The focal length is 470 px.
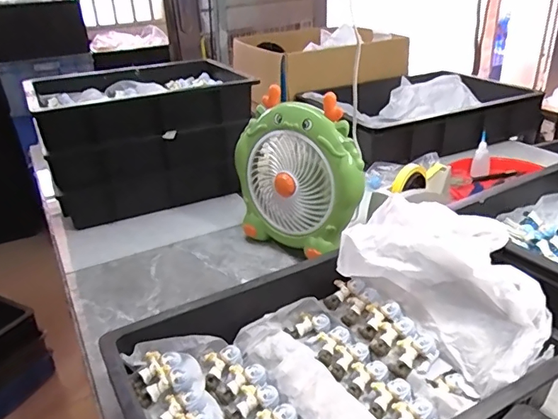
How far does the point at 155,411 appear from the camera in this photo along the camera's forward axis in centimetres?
53.1

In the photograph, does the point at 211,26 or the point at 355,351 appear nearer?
the point at 355,351

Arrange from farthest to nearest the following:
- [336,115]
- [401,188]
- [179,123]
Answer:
1. [179,123]
2. [401,188]
3. [336,115]

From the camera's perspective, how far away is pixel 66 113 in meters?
1.14

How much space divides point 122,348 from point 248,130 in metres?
0.46

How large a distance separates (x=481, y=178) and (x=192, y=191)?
0.69 meters

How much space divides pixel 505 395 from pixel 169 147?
34.61 inches

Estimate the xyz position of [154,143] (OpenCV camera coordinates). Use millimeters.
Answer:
(-288, -151, 1091)

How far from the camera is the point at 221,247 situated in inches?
37.23

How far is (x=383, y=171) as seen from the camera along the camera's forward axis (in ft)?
3.83

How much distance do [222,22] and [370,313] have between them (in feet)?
4.31

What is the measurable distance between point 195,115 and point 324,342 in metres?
0.66

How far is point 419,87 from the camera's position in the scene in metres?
1.54

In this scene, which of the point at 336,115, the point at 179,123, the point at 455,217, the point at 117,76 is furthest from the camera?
the point at 117,76

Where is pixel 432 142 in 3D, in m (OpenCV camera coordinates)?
(0.394, -0.171, 1.229)

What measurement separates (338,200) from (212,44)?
3.690 feet

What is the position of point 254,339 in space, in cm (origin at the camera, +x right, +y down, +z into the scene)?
(-3.2, 17.2, 62.2)

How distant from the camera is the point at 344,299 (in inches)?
26.40

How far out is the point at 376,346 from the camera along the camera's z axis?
59.5 centimetres

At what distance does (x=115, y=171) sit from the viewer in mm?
1115

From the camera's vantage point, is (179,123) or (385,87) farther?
(385,87)

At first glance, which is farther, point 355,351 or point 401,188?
point 401,188

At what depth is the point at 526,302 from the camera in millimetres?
523
